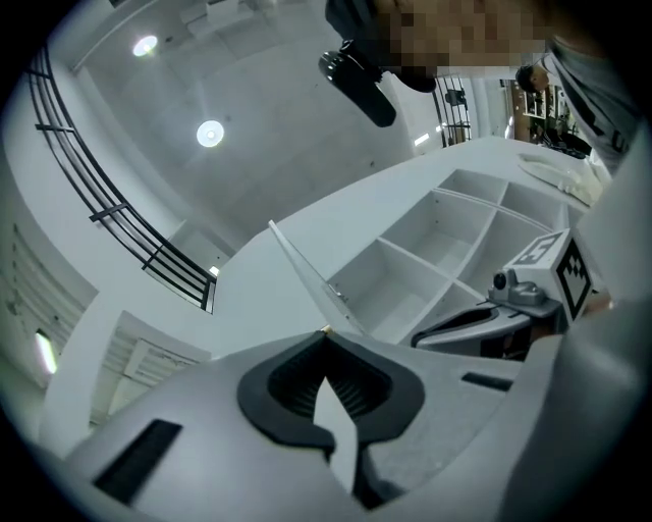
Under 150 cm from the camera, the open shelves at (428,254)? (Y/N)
Y.

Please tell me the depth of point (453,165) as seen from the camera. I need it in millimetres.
1042 mm.

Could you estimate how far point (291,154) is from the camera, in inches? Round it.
144 in.

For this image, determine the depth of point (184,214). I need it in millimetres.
2279 mm.

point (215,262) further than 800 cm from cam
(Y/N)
N.

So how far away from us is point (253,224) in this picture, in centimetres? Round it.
406 cm.

